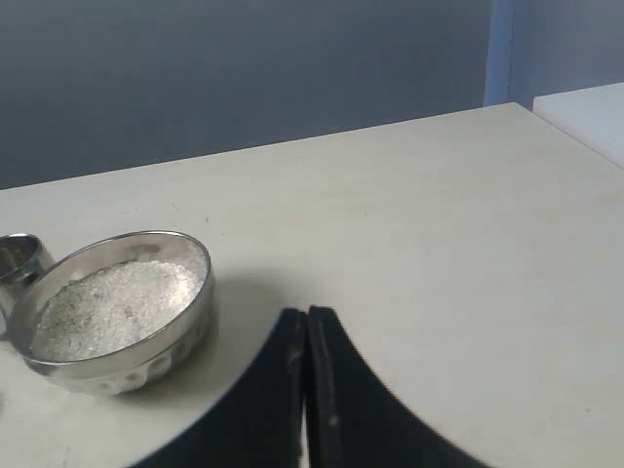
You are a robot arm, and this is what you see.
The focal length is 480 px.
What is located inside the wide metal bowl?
A white, grainy substance

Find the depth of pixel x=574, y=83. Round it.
Approx. 90 centimetres

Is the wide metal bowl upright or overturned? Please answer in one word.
Upright

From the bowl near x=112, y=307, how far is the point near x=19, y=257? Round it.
Approx. 11 centimetres

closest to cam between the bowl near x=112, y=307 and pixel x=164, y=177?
The bowl near x=112, y=307

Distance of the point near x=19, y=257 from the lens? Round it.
Approx. 41 centimetres

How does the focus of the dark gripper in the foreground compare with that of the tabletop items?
The gripper is blurrier

